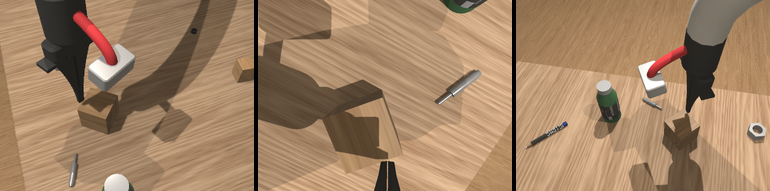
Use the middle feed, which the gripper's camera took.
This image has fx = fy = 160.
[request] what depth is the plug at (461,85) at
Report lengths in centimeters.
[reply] 17.2 centimeters, roughly.
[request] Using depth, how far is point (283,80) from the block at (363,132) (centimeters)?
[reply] It's about 11.1 centimeters.
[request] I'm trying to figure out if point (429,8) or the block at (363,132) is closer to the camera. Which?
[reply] The block at (363,132) is closer to the camera.
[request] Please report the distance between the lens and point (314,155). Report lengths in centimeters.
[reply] Looks like 18.8 centimeters.
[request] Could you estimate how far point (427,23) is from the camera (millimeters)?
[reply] The depth is 169 millimeters.
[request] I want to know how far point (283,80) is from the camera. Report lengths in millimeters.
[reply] 174 millimeters or so.
